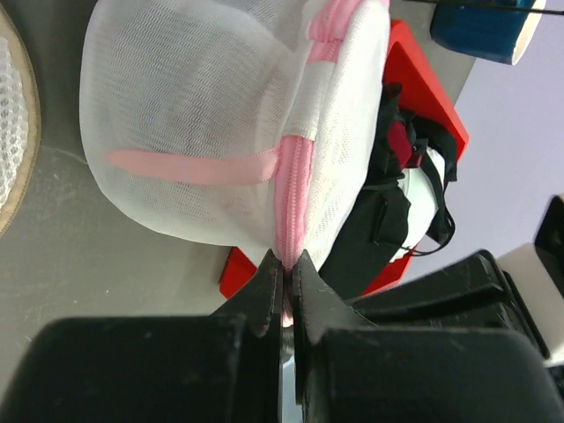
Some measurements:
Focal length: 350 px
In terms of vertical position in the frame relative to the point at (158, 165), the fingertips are further down.
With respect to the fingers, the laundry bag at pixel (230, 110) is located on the left.
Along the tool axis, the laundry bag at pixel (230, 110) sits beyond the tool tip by 3.4cm.
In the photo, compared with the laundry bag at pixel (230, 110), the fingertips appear lower.
